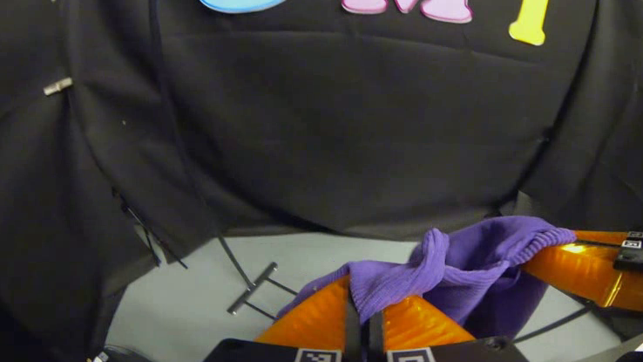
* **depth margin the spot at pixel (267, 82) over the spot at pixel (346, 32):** 0.11 m
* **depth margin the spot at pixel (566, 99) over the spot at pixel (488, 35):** 0.15 m
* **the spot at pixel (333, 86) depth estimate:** 0.69 m
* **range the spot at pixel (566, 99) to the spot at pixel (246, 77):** 1.13 m
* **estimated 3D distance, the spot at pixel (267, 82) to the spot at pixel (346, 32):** 0.25 m
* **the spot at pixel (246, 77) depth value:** 0.67 m
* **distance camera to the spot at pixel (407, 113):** 0.74 m
